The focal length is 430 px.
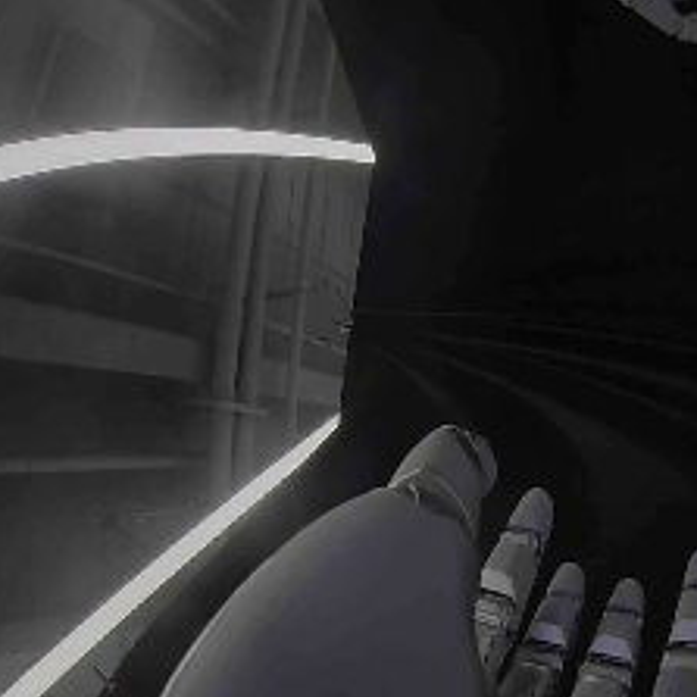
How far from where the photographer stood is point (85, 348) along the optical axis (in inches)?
75.85

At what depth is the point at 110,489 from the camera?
226.1 cm

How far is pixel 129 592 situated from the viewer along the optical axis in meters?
1.433

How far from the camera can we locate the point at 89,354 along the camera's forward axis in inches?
76.21

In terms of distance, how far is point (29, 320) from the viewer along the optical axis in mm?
1722

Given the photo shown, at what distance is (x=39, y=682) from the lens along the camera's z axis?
1137 mm

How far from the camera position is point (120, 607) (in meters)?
1.400

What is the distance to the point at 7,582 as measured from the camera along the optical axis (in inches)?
70.04

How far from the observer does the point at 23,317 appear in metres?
1.699
